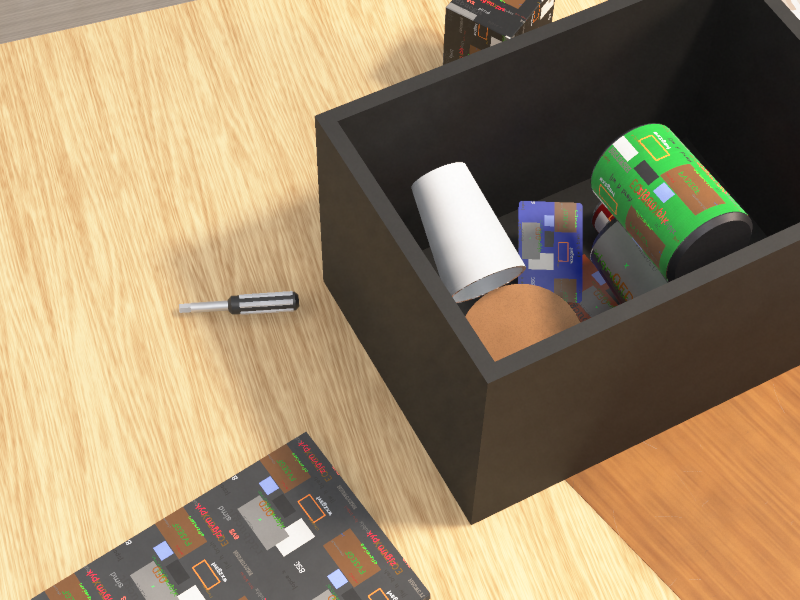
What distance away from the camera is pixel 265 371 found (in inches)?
50.35

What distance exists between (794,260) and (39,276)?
2.084ft

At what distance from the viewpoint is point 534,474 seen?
1185 mm

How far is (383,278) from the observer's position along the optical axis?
1150 millimetres

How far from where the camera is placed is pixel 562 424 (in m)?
1.136

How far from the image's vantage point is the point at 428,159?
4.066 ft

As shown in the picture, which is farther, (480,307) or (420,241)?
(420,241)

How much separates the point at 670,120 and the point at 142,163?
0.479m

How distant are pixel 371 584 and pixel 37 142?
21.05 inches

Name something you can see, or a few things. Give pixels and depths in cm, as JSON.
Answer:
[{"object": "card", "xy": [552, 247], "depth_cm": 129.0}, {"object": "cup", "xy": [464, 233], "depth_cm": 117.5}]

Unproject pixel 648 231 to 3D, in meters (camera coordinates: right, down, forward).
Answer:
(0.180, -0.049, 1.111)

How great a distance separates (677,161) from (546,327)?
0.179 meters

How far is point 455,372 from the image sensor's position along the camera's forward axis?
1.077 m

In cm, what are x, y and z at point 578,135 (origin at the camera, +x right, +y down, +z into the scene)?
(15.4, -14.2, 132.3)

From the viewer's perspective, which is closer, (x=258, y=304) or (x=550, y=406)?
(x=550, y=406)

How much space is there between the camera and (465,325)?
1.044 m

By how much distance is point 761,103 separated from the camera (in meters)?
1.278
